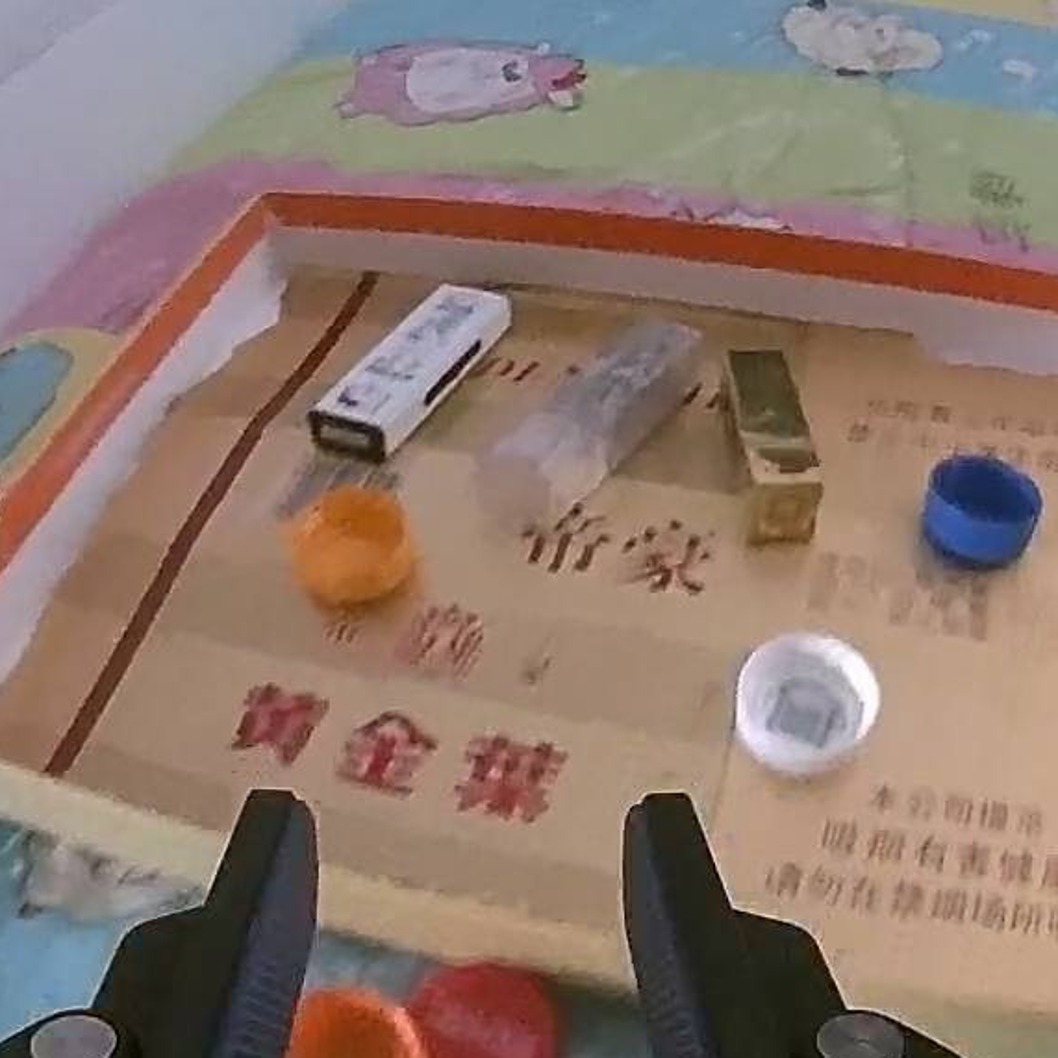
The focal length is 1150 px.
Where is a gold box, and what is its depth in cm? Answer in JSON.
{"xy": [769, 419], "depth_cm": 28.6}
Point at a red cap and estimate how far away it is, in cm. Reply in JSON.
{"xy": [491, 1034], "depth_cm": 19.2}
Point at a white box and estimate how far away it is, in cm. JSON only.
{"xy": [412, 373], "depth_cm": 32.2}
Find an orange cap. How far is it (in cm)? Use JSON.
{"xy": [347, 549], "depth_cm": 27.8}
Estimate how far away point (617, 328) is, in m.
0.350
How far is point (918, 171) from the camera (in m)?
0.417
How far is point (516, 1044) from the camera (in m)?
0.191
